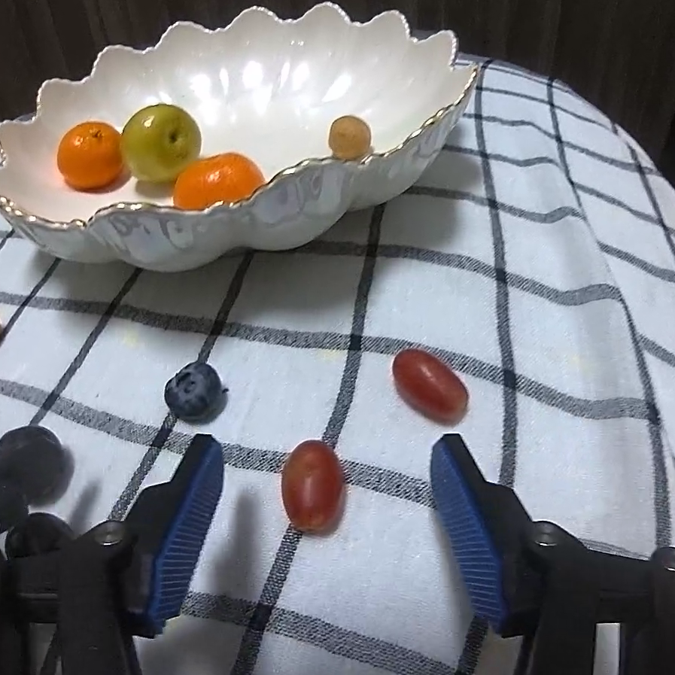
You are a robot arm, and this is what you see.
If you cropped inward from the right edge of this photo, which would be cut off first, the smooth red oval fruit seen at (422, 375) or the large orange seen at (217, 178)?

the smooth red oval fruit

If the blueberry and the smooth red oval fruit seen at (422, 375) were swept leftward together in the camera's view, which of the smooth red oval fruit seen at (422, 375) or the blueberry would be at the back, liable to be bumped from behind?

the smooth red oval fruit

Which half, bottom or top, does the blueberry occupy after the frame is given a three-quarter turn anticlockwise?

top

